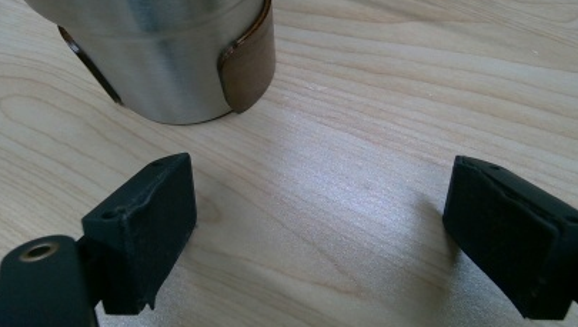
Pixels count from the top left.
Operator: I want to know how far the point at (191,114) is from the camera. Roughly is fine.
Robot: 11 cm
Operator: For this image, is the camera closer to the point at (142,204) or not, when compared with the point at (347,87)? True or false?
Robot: true
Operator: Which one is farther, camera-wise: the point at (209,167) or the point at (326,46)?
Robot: the point at (326,46)
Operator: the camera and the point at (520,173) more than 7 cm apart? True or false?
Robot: true
